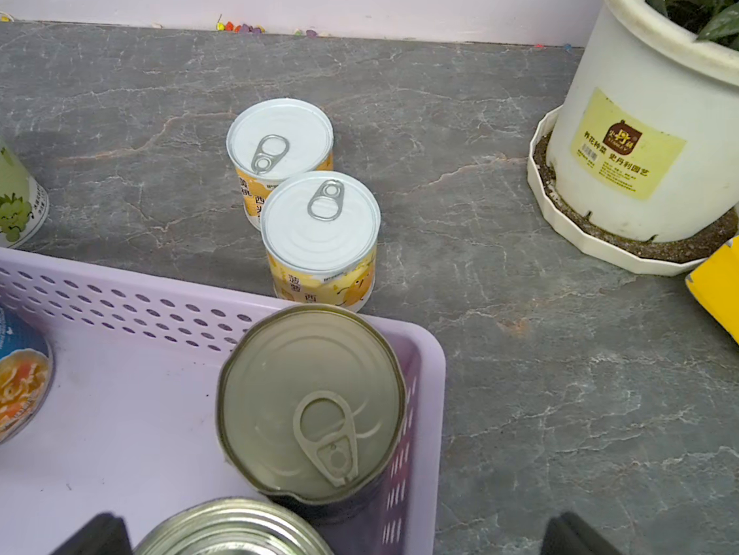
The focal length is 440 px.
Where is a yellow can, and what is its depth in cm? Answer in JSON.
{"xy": [282, 131], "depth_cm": 31.3}
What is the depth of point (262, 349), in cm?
18.0
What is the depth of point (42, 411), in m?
0.28
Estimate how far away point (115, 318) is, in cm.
27.4
